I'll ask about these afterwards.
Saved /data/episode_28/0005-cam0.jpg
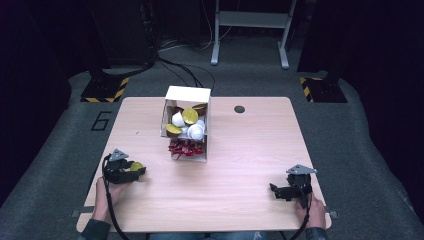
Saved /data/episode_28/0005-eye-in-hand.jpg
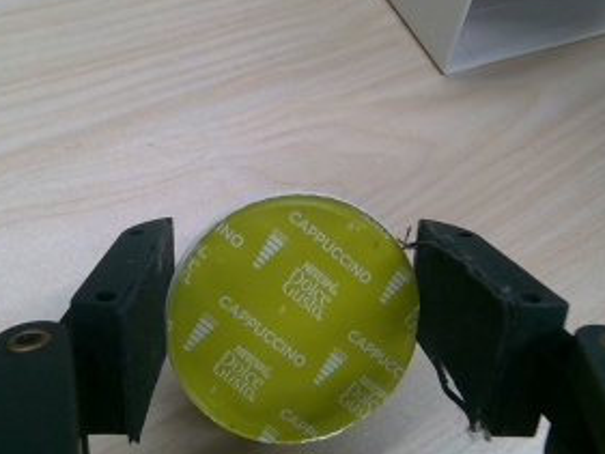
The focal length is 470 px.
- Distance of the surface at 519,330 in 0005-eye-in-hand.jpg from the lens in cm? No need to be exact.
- The depth is 7 cm.
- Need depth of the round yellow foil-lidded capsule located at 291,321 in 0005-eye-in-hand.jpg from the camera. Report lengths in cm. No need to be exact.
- Maybe 9 cm.
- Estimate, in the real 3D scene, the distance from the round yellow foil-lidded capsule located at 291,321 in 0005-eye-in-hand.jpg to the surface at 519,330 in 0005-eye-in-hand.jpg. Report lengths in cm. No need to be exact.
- approx 4 cm
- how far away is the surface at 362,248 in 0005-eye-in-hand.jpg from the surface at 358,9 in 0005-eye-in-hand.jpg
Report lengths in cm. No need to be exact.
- Just about 15 cm.
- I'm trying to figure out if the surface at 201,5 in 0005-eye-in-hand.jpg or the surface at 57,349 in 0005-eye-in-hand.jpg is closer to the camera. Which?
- Closer: the surface at 57,349 in 0005-eye-in-hand.jpg
